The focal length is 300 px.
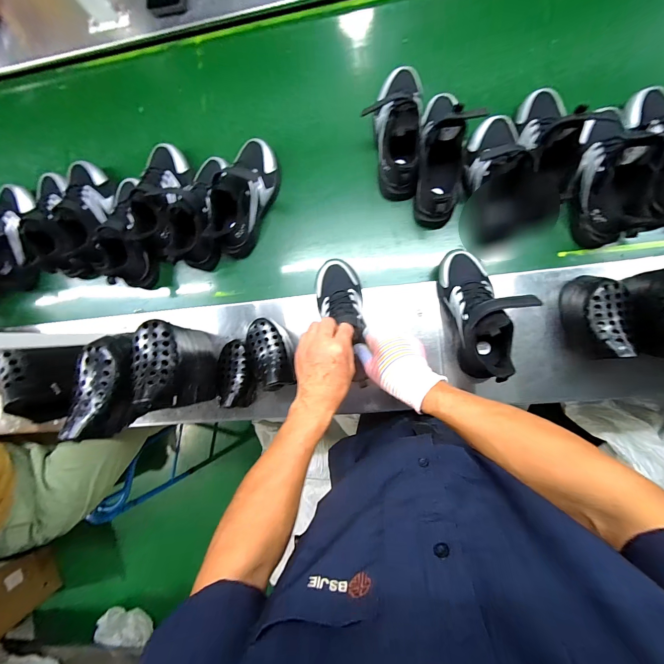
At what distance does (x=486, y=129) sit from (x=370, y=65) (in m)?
0.27

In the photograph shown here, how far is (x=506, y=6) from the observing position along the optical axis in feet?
1.80

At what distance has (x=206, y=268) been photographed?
2.105ft

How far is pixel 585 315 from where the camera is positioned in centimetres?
46.7

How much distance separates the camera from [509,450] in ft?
1.05

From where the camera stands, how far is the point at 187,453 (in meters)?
1.44

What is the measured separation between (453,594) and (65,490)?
0.99 meters

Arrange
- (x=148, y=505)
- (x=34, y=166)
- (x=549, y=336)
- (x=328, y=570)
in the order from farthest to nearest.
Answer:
1. (x=148, y=505)
2. (x=34, y=166)
3. (x=549, y=336)
4. (x=328, y=570)

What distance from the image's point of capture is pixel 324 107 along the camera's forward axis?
24.07 inches

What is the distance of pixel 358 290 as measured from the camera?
21.81 inches

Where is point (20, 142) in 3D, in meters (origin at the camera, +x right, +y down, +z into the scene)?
(-0.719, -0.437, 0.699)

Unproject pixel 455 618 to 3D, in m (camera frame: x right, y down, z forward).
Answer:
(0.075, 0.175, 0.185)

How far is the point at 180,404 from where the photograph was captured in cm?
47.0

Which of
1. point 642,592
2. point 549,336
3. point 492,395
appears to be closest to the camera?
point 642,592

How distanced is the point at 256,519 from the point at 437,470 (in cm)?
20.3

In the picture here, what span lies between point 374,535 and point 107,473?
87.8 cm

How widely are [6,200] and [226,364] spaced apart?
61.4 centimetres

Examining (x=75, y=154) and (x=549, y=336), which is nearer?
(x=549, y=336)

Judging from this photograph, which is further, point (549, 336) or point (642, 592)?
point (549, 336)

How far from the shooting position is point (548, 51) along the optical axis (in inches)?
21.43

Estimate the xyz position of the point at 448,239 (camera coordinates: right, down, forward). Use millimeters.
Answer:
(220, -175, 574)

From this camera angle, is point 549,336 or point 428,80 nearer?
point 549,336

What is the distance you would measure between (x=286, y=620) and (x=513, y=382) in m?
0.52
